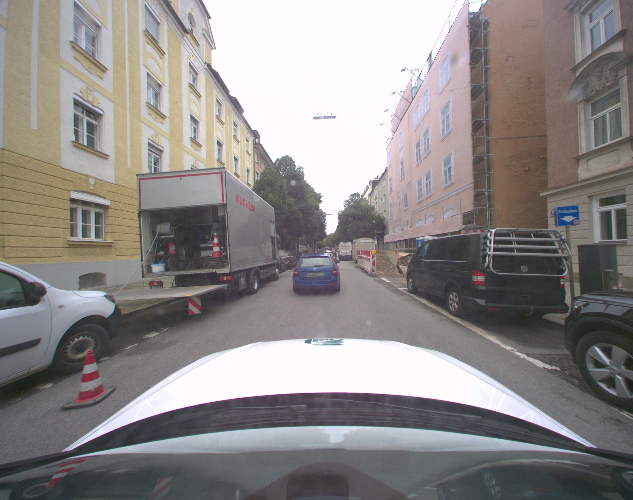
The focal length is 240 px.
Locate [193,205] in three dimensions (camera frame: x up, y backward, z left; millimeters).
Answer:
(1178, -6579, 3549)

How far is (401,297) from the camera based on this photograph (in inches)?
303

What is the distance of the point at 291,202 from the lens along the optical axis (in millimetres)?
22971

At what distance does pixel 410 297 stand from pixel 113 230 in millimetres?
12886

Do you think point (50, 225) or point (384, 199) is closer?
point (50, 225)

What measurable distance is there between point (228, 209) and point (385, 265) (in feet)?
38.2

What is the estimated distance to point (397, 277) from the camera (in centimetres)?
1345

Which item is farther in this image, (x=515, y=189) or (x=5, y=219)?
(x=515, y=189)

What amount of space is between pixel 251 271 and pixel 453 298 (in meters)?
6.41

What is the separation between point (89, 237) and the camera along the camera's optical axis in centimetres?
1000

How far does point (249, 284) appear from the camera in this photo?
27.6ft

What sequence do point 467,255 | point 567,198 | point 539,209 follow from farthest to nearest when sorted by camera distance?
point 539,209, point 567,198, point 467,255

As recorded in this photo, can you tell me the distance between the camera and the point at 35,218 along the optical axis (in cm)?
788

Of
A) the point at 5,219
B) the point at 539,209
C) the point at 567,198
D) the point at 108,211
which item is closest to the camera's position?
the point at 5,219

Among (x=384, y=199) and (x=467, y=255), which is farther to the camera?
(x=384, y=199)

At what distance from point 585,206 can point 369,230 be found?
102ft

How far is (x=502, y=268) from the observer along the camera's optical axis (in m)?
4.76

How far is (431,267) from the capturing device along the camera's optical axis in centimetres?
659

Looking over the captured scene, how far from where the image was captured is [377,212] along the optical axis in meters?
46.8

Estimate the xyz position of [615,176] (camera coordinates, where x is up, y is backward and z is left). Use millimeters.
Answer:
(2349, -7866, -9795)

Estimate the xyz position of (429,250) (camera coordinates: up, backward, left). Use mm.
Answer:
(-43, -7036, -3226)

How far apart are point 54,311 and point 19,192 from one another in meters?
8.10

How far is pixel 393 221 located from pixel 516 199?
17.6 m
